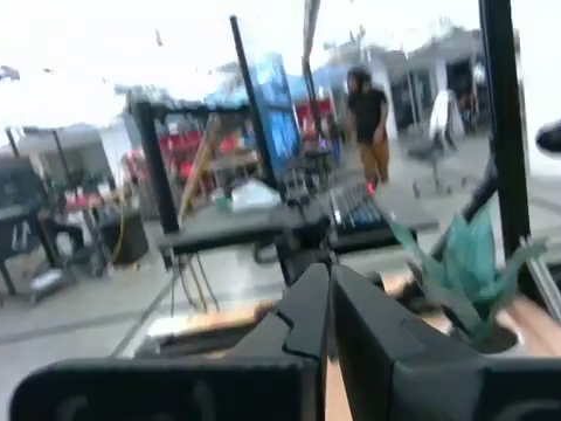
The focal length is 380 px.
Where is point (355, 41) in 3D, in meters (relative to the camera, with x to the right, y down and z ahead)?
(0.865, -1.932, 4.304)

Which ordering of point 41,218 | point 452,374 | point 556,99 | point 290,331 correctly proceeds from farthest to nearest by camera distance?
point 41,218 → point 556,99 → point 290,331 → point 452,374

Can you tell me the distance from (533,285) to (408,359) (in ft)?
2.749

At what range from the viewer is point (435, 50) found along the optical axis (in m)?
4.334

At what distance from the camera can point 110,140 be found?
15.001ft

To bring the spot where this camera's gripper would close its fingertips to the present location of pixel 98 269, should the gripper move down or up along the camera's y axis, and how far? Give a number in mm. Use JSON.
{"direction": "down", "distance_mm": 660}

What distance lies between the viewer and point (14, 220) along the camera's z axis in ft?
13.712

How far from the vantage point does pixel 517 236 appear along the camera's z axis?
64.2cm

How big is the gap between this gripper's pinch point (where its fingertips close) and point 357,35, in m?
4.712

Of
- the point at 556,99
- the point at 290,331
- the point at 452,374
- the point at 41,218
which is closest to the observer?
the point at 452,374

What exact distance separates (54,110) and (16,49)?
2.130ft

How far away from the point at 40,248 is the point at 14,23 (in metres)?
2.314

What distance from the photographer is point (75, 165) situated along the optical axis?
4495 millimetres

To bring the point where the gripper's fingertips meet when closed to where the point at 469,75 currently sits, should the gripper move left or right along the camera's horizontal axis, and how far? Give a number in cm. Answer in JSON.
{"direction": "right", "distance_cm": 223.6}

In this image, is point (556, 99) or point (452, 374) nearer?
point (452, 374)

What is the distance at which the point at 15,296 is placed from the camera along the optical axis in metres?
4.332

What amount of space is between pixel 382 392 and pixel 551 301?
80.4 centimetres

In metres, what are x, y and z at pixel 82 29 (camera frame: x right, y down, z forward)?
(-1.978, -1.805, 3.839)

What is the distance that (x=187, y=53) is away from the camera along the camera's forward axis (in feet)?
13.182

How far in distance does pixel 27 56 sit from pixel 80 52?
0.519 metres

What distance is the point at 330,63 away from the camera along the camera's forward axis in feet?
14.240

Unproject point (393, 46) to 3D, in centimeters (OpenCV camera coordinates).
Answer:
(130.6, -189.8, 432.8)

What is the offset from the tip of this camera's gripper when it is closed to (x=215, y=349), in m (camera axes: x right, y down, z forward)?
(-0.143, 0.256, 0.645)

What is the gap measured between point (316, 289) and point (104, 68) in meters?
4.631

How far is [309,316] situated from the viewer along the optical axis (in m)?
0.072

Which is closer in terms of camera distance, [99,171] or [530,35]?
[530,35]

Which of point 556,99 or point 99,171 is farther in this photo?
point 99,171
